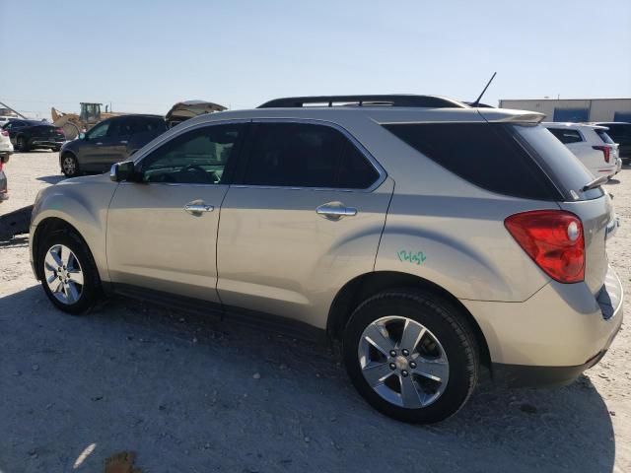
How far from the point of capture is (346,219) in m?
2.99

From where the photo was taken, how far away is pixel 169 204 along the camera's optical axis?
3719 millimetres

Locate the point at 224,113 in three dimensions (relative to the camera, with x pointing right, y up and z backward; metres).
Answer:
(-0.66, 0.89, -3.73)

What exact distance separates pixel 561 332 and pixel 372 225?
1108mm

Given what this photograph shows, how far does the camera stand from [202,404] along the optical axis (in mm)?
3164

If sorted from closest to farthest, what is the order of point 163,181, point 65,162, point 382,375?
point 382,375
point 163,181
point 65,162

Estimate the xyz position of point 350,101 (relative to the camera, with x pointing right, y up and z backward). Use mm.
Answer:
(234, 908, -3449)

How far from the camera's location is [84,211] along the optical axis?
4.18 meters

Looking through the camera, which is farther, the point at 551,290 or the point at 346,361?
the point at 346,361

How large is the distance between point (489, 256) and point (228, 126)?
6.67ft

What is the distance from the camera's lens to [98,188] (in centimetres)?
416

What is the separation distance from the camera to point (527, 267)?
8.34ft

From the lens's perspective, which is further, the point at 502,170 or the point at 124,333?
the point at 124,333

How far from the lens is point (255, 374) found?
11.6 ft

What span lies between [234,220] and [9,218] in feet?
13.5

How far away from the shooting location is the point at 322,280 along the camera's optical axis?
3.11 metres

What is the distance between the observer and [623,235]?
7.95 metres

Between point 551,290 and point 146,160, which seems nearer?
point 551,290

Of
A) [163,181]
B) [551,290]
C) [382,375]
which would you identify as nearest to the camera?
[551,290]

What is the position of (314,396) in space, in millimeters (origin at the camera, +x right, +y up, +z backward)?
(-10, -1030, -3309)

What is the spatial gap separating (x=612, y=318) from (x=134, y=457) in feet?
8.55

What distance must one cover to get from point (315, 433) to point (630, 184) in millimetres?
15219

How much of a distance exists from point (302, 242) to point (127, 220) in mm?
1592
